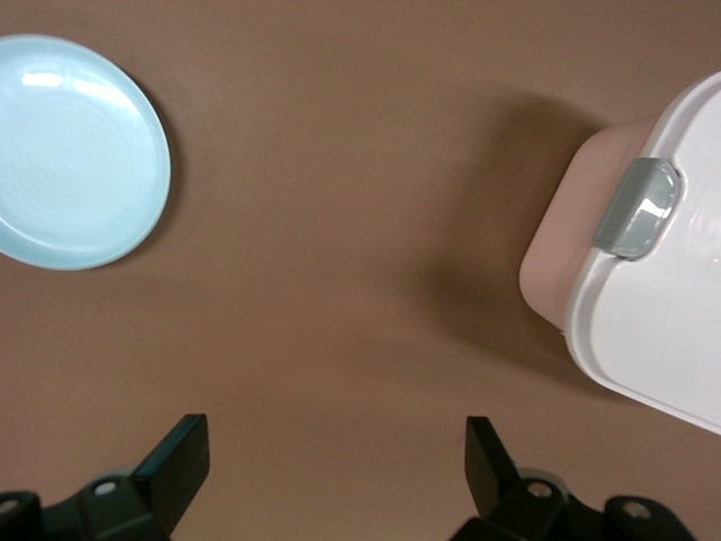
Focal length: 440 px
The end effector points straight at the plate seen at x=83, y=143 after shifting 23.1 cm left and 15.6 cm up.
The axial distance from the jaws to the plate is 22.1 cm.
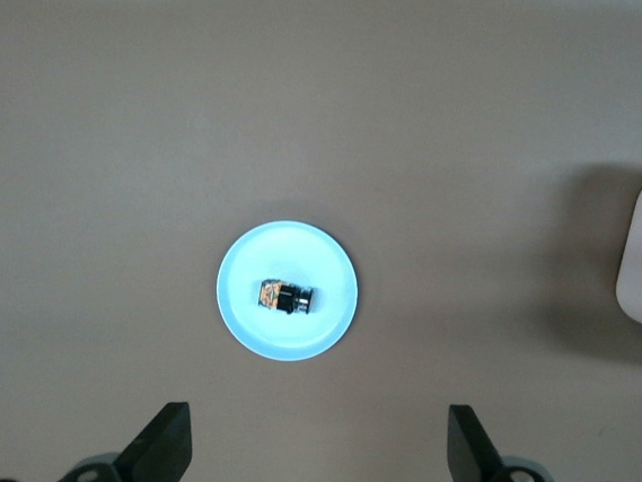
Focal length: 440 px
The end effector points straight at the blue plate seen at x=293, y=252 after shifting 6.1 cm left and 4.0 cm up.
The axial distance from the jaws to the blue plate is 42.3 cm.
